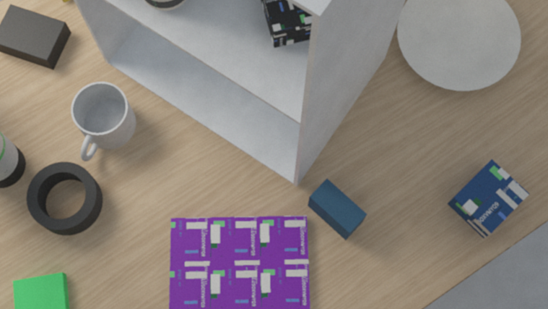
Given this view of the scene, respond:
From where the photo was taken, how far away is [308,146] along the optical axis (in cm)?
107.7

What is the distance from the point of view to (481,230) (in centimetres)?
118.9

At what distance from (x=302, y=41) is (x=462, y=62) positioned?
43.0cm

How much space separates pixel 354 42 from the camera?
910 millimetres

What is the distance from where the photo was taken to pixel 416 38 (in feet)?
4.267

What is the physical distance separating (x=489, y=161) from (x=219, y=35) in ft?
1.644

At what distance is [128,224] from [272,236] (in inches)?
9.23

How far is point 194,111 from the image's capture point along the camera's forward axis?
4.134 feet

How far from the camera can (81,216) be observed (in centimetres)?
116.5

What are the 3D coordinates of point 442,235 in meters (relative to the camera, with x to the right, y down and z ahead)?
(0.272, 0.130, 1.208)

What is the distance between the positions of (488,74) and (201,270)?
58.3 centimetres

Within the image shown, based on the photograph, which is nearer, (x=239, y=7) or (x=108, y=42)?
(x=239, y=7)

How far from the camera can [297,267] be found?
117.7 cm

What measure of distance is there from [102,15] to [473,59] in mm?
630

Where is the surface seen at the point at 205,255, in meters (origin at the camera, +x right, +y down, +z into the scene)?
(-0.108, 0.159, 1.182)

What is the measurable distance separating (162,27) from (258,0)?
0.132 meters

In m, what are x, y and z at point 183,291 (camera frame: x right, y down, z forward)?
(-0.141, 0.214, 1.165)

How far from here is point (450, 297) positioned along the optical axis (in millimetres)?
1863

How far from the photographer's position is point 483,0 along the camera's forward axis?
1.315m
